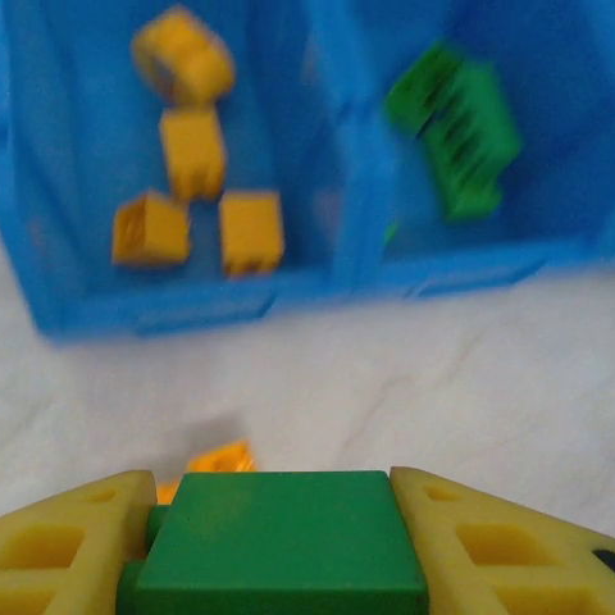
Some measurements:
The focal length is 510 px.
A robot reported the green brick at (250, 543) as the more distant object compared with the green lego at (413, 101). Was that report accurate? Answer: no
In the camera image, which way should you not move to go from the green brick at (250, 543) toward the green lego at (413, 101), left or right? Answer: left
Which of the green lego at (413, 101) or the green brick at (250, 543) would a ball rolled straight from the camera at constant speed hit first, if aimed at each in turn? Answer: the green brick
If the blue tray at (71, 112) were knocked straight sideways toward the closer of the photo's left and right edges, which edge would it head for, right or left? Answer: left
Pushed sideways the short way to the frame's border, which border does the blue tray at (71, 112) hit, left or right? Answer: left
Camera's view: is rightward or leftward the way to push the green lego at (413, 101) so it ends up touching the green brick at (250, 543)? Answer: leftward
